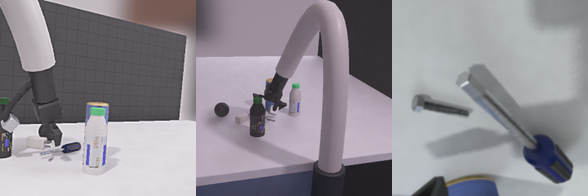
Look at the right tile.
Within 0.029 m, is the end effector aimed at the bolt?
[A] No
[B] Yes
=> A
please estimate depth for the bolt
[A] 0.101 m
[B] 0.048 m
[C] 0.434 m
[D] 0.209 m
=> A
